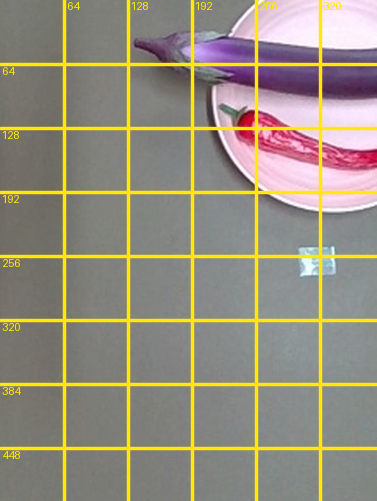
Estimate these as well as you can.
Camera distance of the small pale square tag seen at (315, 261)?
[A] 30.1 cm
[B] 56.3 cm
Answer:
B
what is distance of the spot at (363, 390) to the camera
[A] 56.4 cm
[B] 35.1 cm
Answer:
A
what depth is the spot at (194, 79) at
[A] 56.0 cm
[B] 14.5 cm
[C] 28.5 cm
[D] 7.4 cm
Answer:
A
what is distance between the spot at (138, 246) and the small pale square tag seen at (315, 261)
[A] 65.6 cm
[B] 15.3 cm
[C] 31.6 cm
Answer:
B
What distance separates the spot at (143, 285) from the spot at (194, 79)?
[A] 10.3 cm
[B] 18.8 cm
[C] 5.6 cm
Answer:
B
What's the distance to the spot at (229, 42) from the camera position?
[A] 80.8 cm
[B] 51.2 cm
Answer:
B
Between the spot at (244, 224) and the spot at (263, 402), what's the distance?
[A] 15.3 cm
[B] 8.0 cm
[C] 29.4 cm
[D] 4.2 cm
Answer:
A
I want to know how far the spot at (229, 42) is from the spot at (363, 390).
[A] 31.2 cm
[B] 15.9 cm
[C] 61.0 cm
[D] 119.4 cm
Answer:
A
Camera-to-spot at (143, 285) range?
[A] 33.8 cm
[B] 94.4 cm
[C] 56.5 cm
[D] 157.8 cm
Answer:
C
